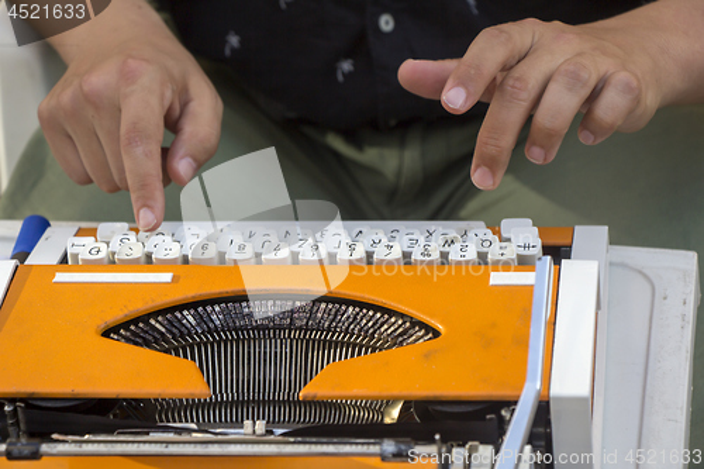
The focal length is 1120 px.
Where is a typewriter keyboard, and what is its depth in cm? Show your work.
Position in the image: (316, 244)
Opposite edges: (37, 248), (569, 240)
Span in the image = sqrt((569 - 37)^2 + (248 - 240)^2) = 532 px
Actual span: about 27.3 cm
Distance = focal length * actual span / span in the image = 1120 * 27.3 / 532 = 57.5 cm
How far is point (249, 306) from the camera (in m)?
0.550
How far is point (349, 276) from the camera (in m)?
0.549
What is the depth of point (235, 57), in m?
0.775
